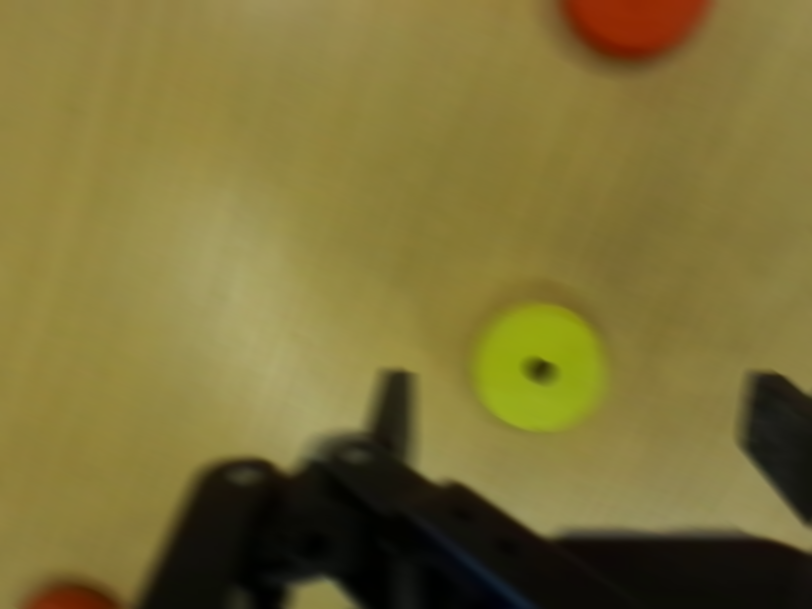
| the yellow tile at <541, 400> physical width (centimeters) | 4 |
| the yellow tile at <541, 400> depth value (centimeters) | 17 |
